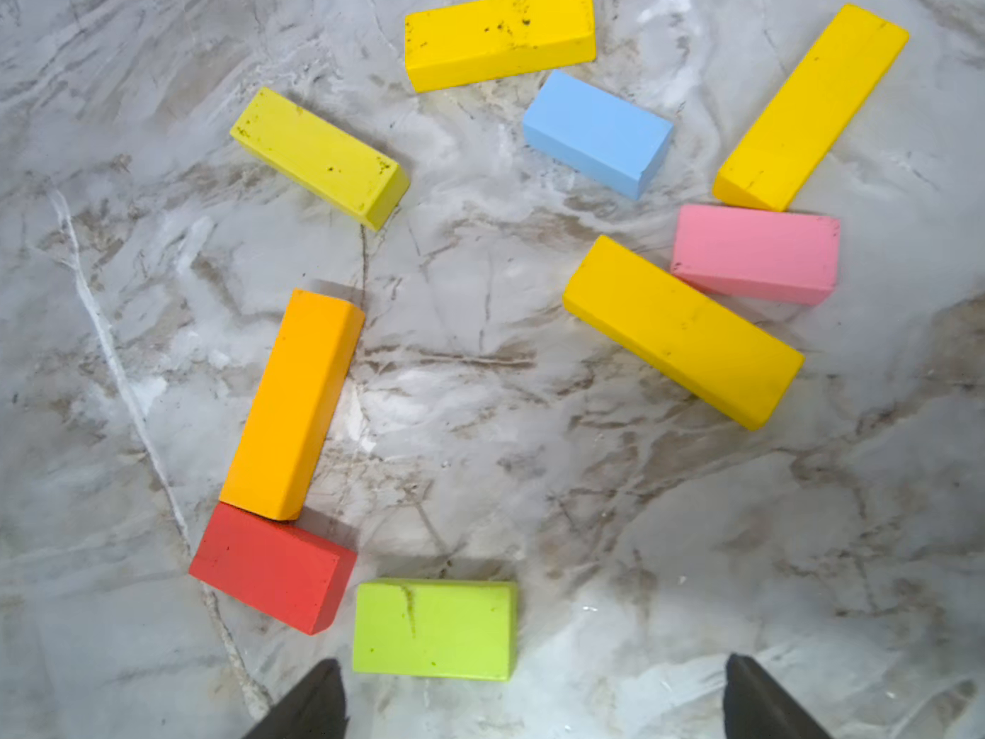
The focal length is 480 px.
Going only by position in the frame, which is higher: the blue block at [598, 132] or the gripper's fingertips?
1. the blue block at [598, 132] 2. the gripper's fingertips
1

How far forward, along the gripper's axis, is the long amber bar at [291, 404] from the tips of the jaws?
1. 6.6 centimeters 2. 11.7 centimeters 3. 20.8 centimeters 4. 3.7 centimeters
2

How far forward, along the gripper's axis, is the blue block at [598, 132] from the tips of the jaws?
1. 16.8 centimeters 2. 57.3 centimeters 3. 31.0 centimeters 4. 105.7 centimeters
1

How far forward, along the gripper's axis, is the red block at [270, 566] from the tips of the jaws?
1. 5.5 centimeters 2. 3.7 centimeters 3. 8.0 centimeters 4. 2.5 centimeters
3

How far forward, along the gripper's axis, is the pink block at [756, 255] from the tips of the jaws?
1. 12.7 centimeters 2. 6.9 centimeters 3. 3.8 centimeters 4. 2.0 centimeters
1

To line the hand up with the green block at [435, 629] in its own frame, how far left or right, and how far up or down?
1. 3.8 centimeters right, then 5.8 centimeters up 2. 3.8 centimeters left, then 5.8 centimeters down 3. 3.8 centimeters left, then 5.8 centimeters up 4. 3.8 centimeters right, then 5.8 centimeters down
2

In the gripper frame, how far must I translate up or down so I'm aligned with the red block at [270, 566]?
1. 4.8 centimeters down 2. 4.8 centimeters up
1

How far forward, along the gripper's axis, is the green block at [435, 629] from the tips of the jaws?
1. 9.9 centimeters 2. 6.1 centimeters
2

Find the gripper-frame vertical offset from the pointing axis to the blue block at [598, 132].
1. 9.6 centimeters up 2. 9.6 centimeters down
1

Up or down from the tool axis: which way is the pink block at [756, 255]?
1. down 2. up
2

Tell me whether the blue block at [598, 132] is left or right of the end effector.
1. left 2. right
2

